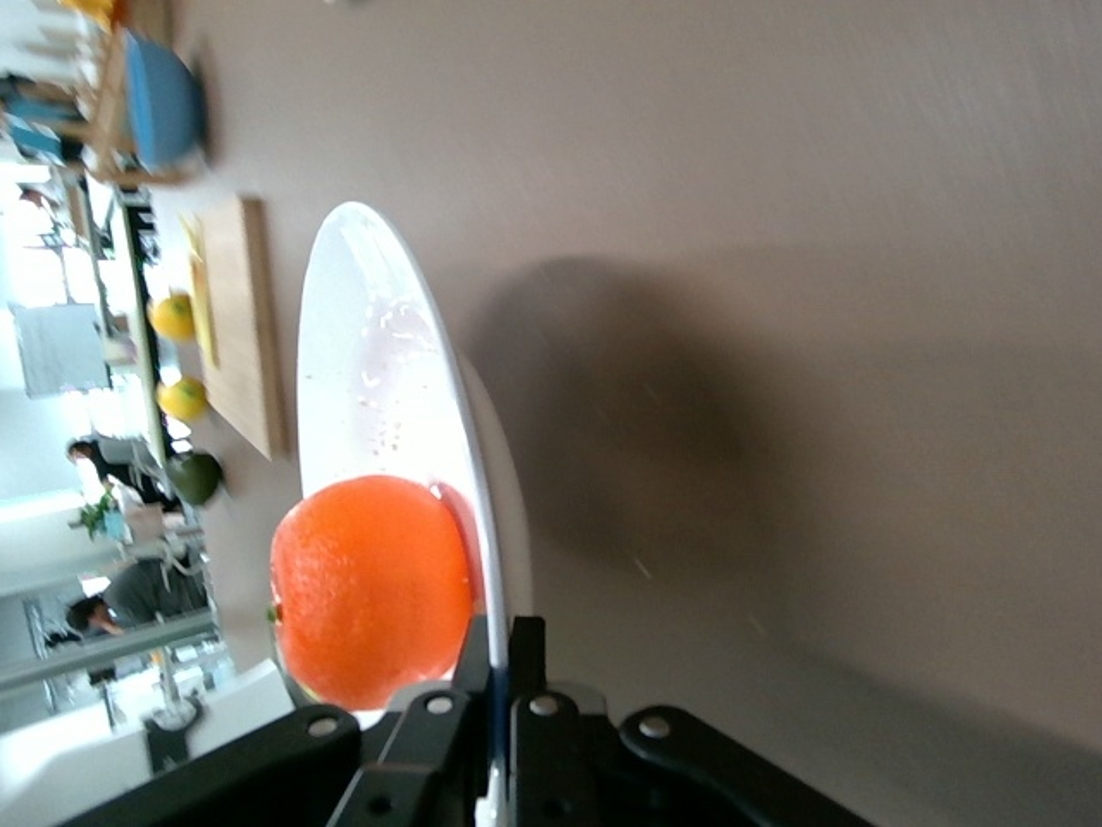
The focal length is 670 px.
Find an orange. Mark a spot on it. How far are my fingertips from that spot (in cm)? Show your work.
Where the fingertips would meet: pixel (511, 659), depth ≈ 16.4 cm
Orange: pixel (369, 560), depth ≈ 19.5 cm
Forward = object depth - fingertip depth = 19.5 - 16.4 = 3.1 cm
Right of the fingertips ≈ -4.4 cm
Down from the fingertips ≈ -1.7 cm
Straight-line distance = √(forward² + right² + down²) = √(3.1² + (-4.4)² + (-1.7)²) = 5.6 cm
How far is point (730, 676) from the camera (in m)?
0.197
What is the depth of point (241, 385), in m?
0.653
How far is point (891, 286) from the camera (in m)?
0.143
